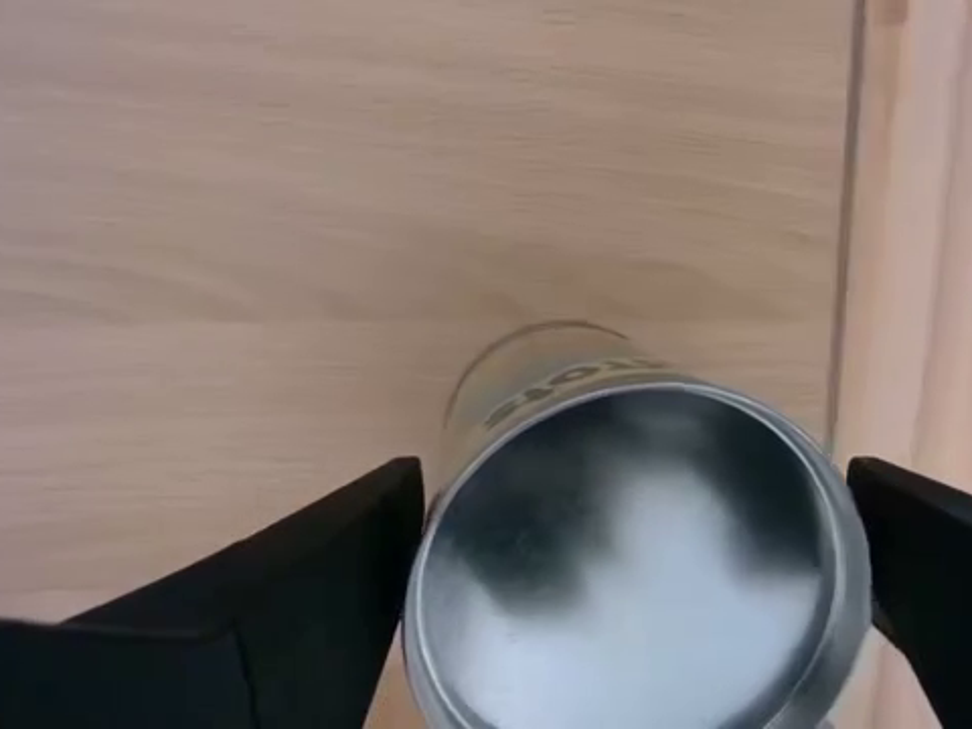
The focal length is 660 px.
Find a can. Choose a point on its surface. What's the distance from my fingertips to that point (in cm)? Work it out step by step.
Where the fingertips would meet: pixel (646, 480), depth ≈ 10.9 cm
Can: pixel (638, 557), depth ≈ 9.7 cm
Ahead = object depth − fingertip depth = 9.7 − 10.9 = -1.2 cm
Right of the fingertips ≈ -0.2 cm
Down from the fingertips ≈ 1.0 cm
Straight-line distance = √(ahead² + right² + down²) = √((-1.2)² + (-0.2)² + 1.0²) = 1.6 cm
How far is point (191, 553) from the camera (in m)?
0.179
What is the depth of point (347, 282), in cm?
17.6
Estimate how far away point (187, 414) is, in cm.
17.4
